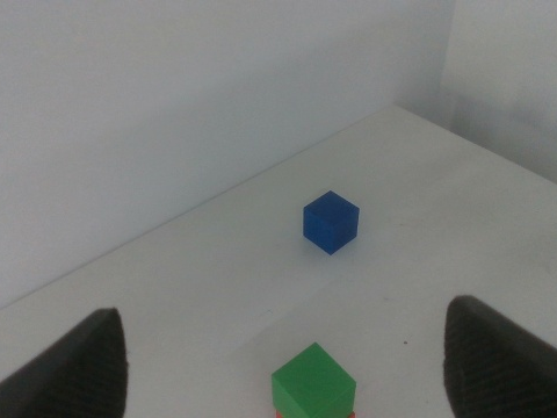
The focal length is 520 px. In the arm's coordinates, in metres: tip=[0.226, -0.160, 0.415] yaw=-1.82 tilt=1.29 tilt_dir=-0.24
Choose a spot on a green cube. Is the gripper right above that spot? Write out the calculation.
Green cube: pixel (312, 383)
Where the gripper would land: below the image
Error right in the image: about 0.011 m
Error up in the image: about 0.177 m
Image right, in the arm's axes = (cos(yaw), sin(yaw)) = (cos(-1.82), sin(-1.82)) = (-0.247, -0.969)
Image up, in the arm's axes = (-sin(yaw), cos(yaw)) = (0.969, -0.247)
Move = error right * image right + error up * image up = 0.011 * (-0.247, -0.969) + 0.177 * (0.969, -0.247) = (0.169, -0.054) m
Goal = tip + move = (0.226, -0.160) + (0.169, -0.054) = (0.395, -0.214) m
Distance to move = sqrt(0.169^2 + (-0.054)^2) = 0.177 m
Lined up (within 0.02 m)? 0.177 >= 0.02, so no
